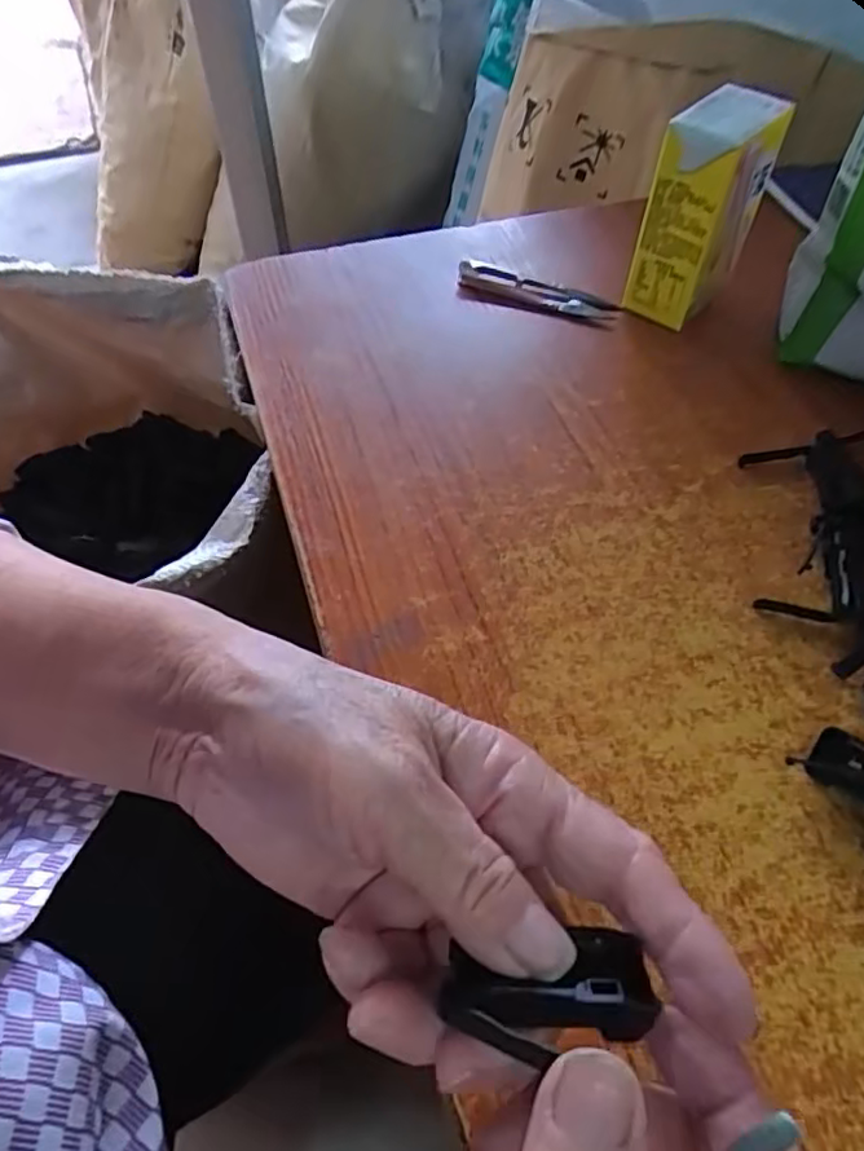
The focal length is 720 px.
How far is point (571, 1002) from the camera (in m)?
0.159
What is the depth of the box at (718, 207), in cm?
41.6
